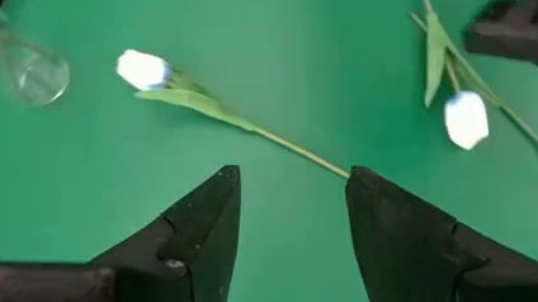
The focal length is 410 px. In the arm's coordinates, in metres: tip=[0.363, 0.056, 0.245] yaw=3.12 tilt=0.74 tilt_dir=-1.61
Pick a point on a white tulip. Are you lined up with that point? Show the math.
White tulip: pixel (466, 114)
Where the gripper would land if it went straight down: (258, 253)
Gap right in the image ≈ 0.189 m
Gap up in the image ≈ 0.116 m
Image right, in the arm's axes = (cos(yaw), sin(yaw)) = (cos(3.12), sin(3.12)) = (-1.000, 0.022)
Image up, in the arm's axes = (-sin(yaw), cos(yaw)) = (-0.022, -1.000)
Move = gap right × image right + gap up × image up = 0.189 × (-1.000, 0.022) + 0.116 × (-0.022, -1.000) = (-0.192, -0.112) m
Target = tip + move = (0.363, 0.056) + (-0.192, -0.112) = (0.171, -0.056) m
Length of the move = √((-0.192)² + (-0.112)²) = 0.222 m
Lined up (within 0.02 m)? 0.222 ≥ 0.02, so no
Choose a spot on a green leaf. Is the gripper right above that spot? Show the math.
Green leaf: pixel (435, 34)
Where the gripper would land if it went straight down: (258, 253)
Gap right in the image ≈ 0.180 m
Gap up in the image ≈ 0.206 m
Image right, in the arm's axes = (cos(yaw), sin(yaw)) = (cos(3.12), sin(3.12)) = (-1.000, 0.022)
Image up, in the arm's axes = (-sin(yaw), cos(yaw)) = (-0.022, -1.000)
Move = gap right × image right + gap up × image up = 0.180 × (-1.000, 0.022) + 0.206 × (-0.022, -1.000) = (-0.185, -0.202) m
Target = tip + move = (0.363, 0.056) + (-0.185, -0.202) = (0.178, -0.146) m
Length of the move = √((-0.185)² + (-0.202)²) = 0.274 m
Lined up (within 0.02 m)? 0.274 ≥ 0.02, so no
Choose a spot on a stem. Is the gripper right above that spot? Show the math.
Stem: pixel (263, 132)
Where the gripper would land if it went straight down: (258, 253)
Gap right in the image ≈ 0.006 m
Gap up in the image ≈ 0.108 m
Image right, in the arm's axes = (cos(yaw), sin(yaw)) = (cos(3.12), sin(3.12)) = (-1.000, 0.022)
Image up, in the arm's axes = (-sin(yaw), cos(yaw)) = (-0.022, -1.000)
Move = gap right × image right + gap up × image up = 0.006 × (-1.000, 0.022) + 0.108 × (-0.022, -1.000) = (-0.008, -0.108) m
Target = tip + move = (0.363, 0.056) + (-0.008, -0.108) = (0.355, -0.052) m
Length of the move = √((-0.008)² + (-0.108)²) = 0.108 m
Lined up (within 0.02 m)? 0.108 ≥ 0.02, so no
